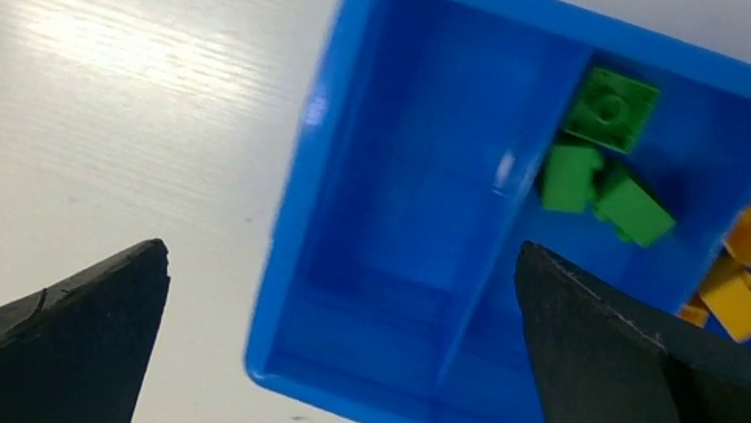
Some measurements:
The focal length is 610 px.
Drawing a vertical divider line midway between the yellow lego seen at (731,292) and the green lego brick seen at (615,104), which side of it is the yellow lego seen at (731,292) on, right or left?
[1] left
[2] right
2
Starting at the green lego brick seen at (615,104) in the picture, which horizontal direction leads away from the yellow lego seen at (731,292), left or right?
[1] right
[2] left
2
